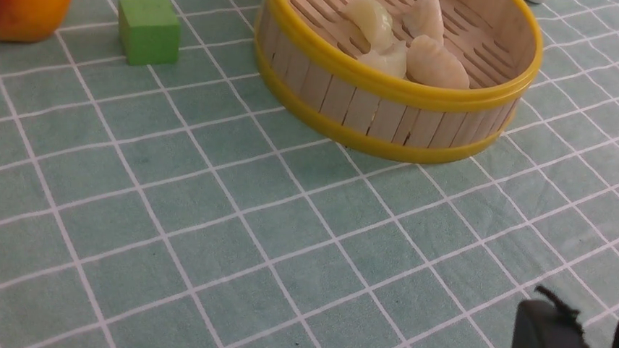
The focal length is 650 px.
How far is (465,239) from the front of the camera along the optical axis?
44.6 centimetres

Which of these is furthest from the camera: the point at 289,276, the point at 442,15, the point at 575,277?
the point at 442,15

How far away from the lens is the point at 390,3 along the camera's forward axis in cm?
58.2

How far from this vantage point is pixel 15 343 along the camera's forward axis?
1.074 ft

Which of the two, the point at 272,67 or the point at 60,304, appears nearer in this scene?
the point at 60,304

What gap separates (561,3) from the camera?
734 mm

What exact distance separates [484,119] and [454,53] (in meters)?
0.094

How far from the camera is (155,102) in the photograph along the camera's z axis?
0.465 meters

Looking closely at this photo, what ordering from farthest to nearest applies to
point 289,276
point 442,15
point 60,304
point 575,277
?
point 442,15, point 575,277, point 289,276, point 60,304

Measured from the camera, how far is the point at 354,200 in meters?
0.446

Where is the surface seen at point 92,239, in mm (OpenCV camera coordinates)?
(-124, 38, 378)

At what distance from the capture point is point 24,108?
0.433m

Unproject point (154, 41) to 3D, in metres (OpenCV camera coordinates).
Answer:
(-0.111, -0.095, 0.476)

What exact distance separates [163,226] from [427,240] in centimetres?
17.3

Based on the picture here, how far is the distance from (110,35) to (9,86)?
89 mm

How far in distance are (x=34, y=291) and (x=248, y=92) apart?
21.6cm

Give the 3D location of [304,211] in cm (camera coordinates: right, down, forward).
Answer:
(-0.4, 2.5, 43.0)

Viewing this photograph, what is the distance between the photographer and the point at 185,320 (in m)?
0.356

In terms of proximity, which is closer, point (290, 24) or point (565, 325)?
point (565, 325)

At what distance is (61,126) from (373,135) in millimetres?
208

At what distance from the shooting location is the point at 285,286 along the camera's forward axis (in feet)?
1.269

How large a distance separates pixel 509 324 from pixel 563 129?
0.228 m

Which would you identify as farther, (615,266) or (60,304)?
(615,266)
